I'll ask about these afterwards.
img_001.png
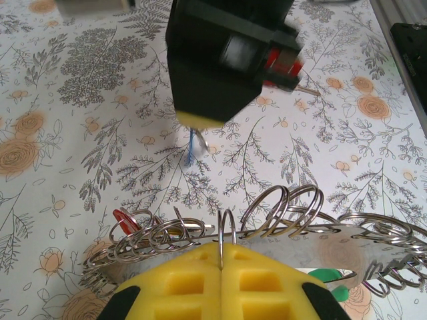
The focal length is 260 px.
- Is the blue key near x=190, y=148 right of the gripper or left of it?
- left
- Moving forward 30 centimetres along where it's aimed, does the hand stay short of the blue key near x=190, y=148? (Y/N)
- N
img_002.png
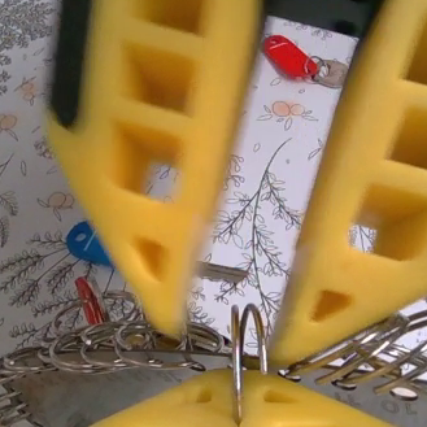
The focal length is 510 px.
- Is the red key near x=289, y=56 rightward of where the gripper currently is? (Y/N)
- Y
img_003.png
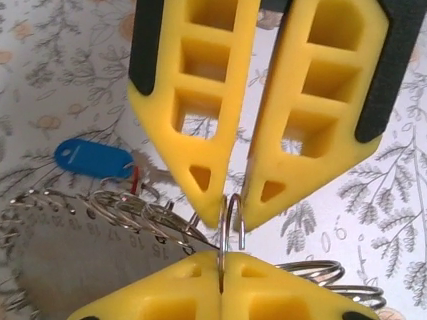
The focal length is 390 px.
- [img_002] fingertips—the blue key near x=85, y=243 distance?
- about 16.9 centimetres
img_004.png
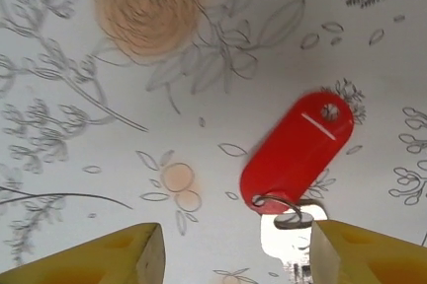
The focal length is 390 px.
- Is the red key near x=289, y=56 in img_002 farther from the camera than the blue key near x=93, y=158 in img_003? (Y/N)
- Y
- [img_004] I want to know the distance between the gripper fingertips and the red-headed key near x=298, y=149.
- about 4.7 centimetres
